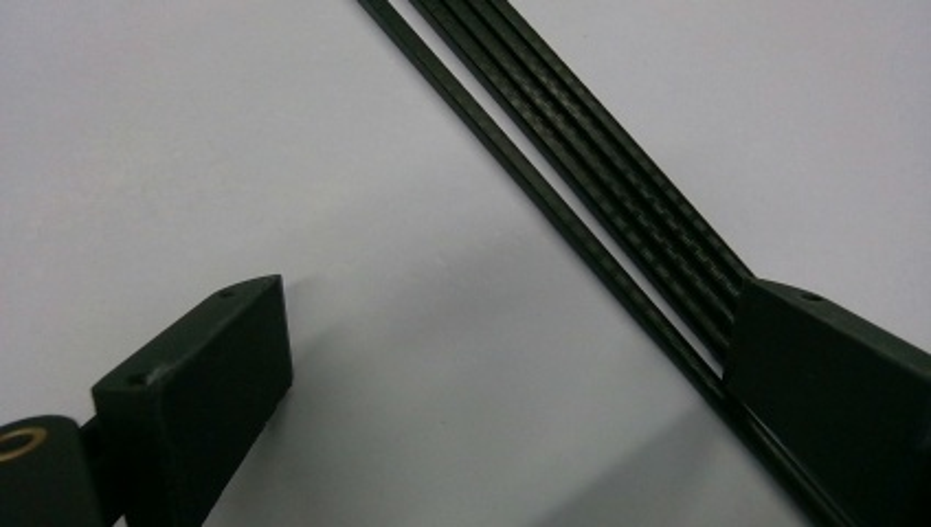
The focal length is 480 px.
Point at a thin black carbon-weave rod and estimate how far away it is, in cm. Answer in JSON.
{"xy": [545, 124], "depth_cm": 12.7}
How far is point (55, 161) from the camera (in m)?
0.118
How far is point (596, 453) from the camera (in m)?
0.100
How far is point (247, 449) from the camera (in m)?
0.073
